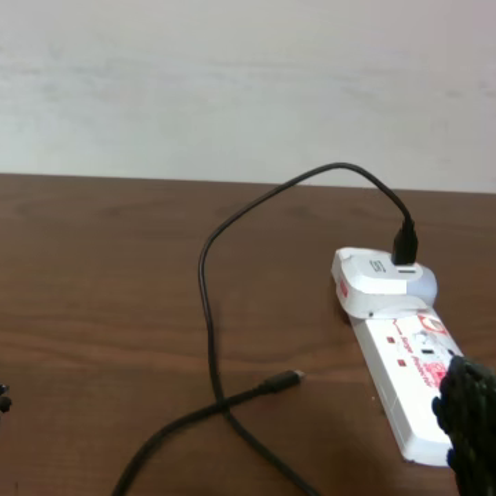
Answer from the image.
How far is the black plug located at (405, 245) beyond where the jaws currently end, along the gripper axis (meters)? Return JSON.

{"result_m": 0.235}

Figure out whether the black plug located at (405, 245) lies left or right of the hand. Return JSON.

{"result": "right"}

